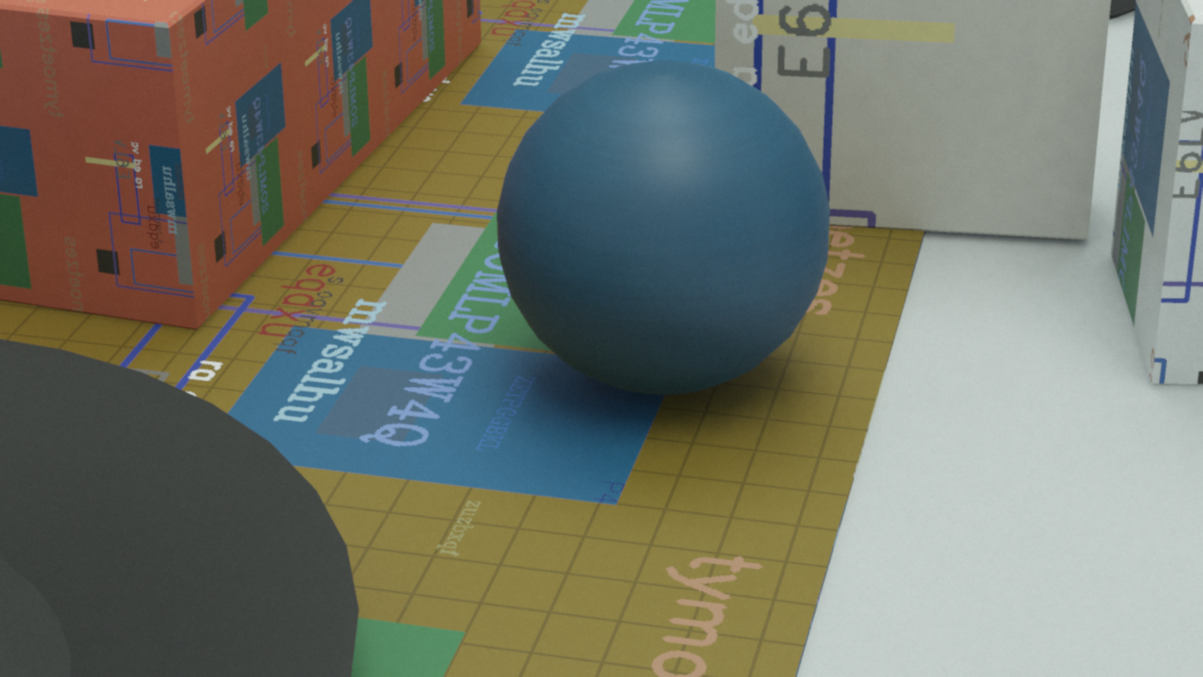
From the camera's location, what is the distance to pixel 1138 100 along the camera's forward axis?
0.53 meters

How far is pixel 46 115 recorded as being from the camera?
1.691 ft

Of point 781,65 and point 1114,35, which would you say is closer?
point 781,65

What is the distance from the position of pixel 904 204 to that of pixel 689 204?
11.8cm

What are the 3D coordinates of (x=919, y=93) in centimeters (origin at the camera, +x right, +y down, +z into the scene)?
(7.1, -5.5, 55.4)

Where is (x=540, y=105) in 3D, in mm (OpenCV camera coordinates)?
(-16, -60, 638)

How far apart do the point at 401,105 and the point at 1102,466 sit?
0.22 meters

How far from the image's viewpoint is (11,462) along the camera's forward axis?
0.46 meters

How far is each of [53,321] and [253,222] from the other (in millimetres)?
49

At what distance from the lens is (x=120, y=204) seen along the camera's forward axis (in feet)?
1.71

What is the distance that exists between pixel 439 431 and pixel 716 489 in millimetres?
58

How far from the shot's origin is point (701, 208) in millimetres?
463

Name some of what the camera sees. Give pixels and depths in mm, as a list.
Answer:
- ball (663,227): 462 mm

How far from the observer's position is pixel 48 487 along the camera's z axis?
0.46 meters

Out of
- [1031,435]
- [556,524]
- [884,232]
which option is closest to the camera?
[556,524]

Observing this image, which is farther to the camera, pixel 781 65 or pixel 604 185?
pixel 781 65

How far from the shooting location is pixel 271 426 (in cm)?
49.3

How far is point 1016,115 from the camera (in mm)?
553
